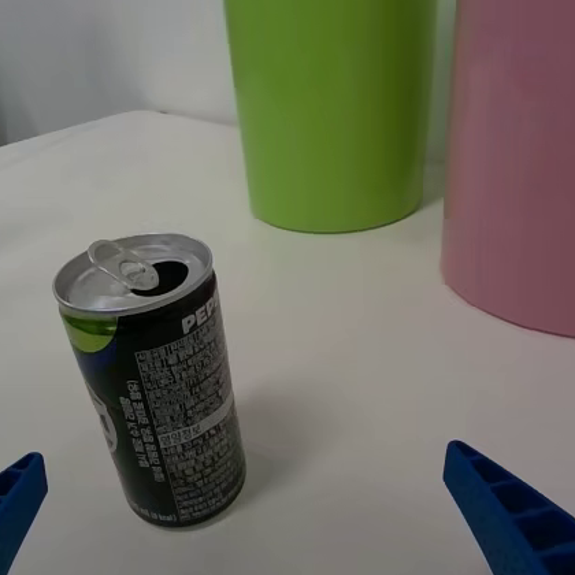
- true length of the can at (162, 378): 11 centimeters
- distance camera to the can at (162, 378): 17 centimeters
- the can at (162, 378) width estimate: 5 centimeters
